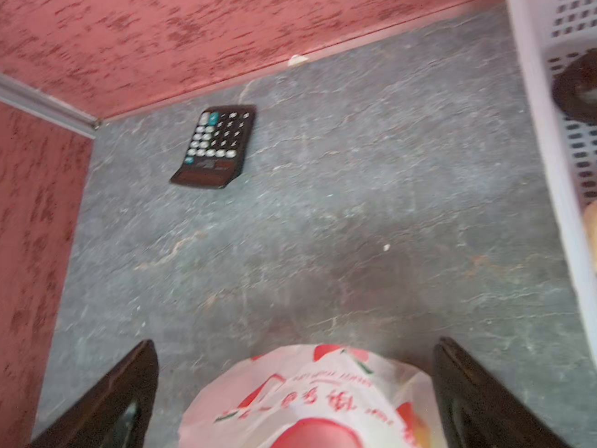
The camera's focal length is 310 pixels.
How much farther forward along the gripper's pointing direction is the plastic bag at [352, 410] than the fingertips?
2.7 in
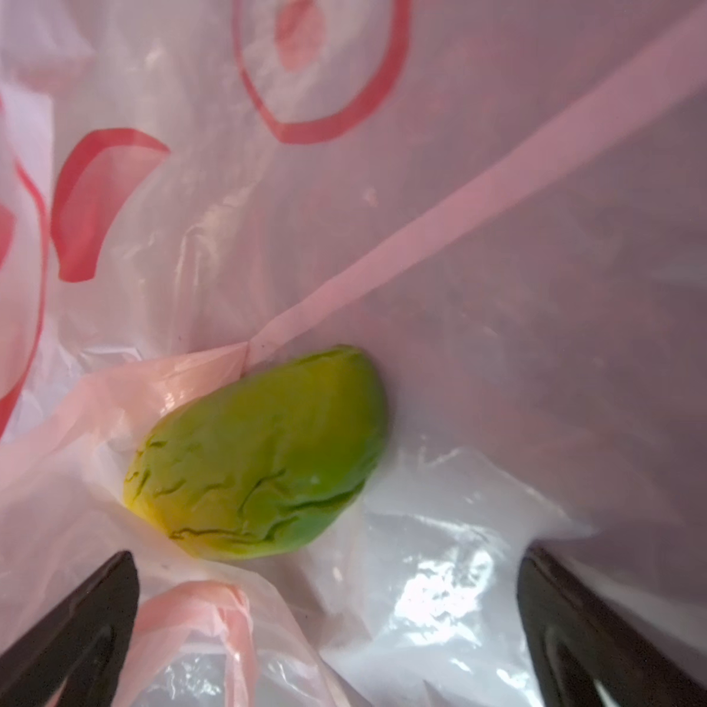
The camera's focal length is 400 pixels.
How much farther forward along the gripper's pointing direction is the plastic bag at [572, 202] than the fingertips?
0.7 in
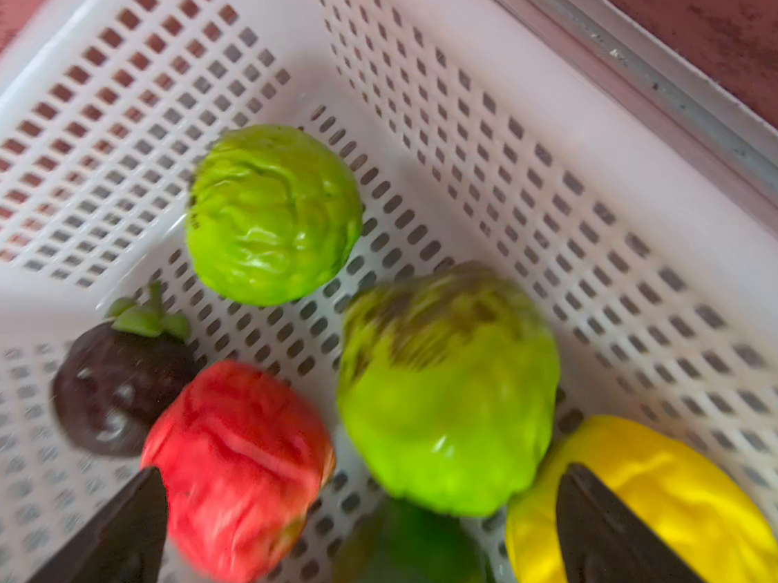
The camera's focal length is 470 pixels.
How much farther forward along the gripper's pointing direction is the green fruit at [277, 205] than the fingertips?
4.0 in
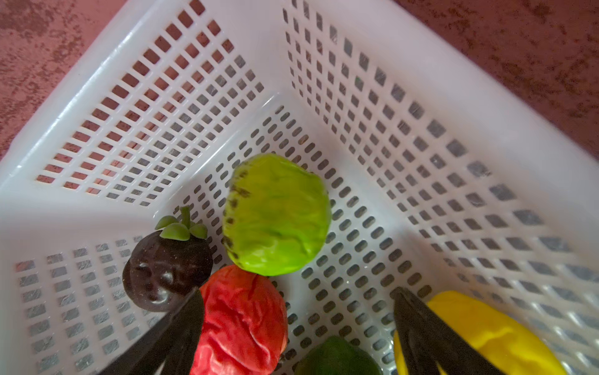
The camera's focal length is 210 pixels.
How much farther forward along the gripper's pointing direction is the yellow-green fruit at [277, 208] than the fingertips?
1.4 in
